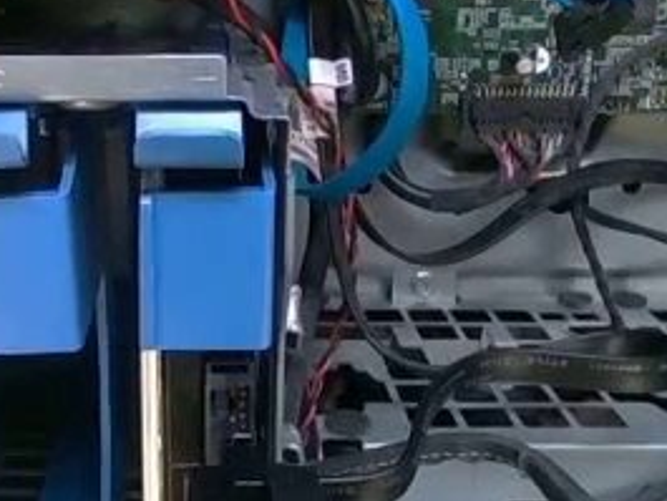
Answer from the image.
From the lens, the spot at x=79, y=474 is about 246 millimetres away.
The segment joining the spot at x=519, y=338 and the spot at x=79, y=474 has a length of 126 millimetres.
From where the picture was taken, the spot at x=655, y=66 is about 296 millimetres away.
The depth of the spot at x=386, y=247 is 309 millimetres.
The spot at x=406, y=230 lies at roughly 311 millimetres from the camera.
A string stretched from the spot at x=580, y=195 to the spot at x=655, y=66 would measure 41 millimetres.
